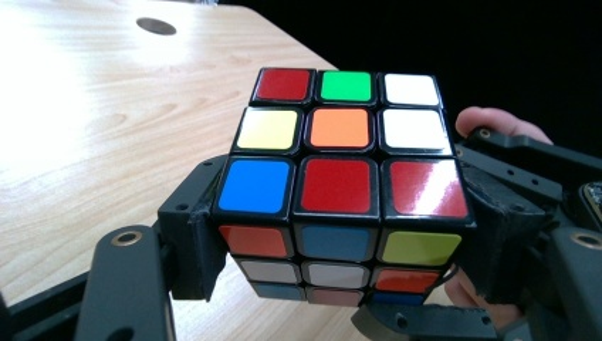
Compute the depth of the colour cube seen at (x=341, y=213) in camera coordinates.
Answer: Approx. 65 millimeters.
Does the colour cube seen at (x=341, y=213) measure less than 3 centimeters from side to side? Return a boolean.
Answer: False
